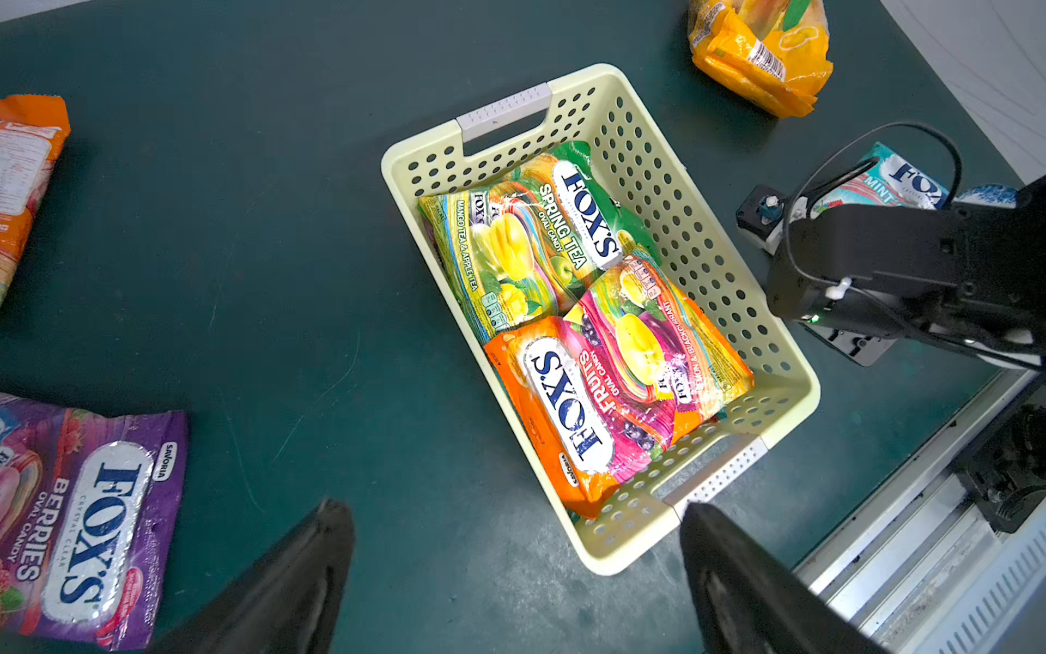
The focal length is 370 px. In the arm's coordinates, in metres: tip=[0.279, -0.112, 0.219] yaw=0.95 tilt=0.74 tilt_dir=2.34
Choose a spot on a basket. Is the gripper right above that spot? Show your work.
Basket: pixel (597, 112)
Going straight down, the gripper lands at: (477, 454)
Offset right in the picture ≈ 0.098 m
Offset up in the picture ≈ 0.273 m
Picture right, in the arm's axes = (cos(yaw), sin(yaw)) = (cos(0.95), sin(0.95)) = (0.582, 0.813)
Picture up, in the arm's axes = (-sin(yaw), cos(yaw)) = (-0.813, 0.582)
Move = offset right × picture right + offset up × picture up = 0.098 × (0.582, 0.813) + 0.273 × (-0.813, 0.582) = (-0.165, 0.239) m
New position = tip + move = (0.279, -0.112) + (-0.165, 0.239) = (0.114, 0.127) m
Distance to move = √((-0.165)² + 0.239²) = 0.290 m
Lined up (within 0.02 m)? 0.290 ≥ 0.02, so no
